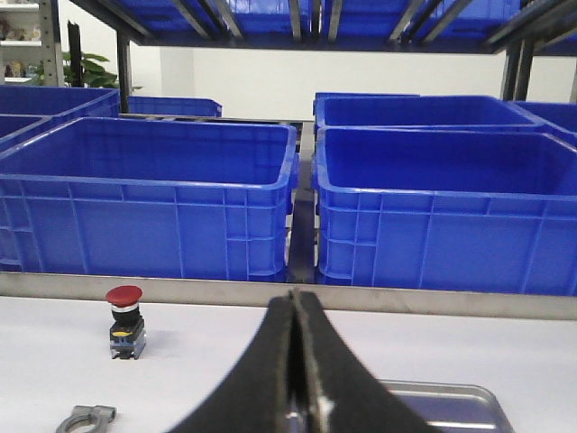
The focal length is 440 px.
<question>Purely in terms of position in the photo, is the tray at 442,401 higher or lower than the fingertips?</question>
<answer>Lower.</answer>
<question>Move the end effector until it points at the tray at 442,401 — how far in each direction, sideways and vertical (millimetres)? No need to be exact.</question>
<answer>149 right; 265 down</answer>
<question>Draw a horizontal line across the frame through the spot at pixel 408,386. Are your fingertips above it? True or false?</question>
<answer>True.</answer>
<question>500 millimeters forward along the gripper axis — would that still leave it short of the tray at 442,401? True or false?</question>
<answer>False.</answer>
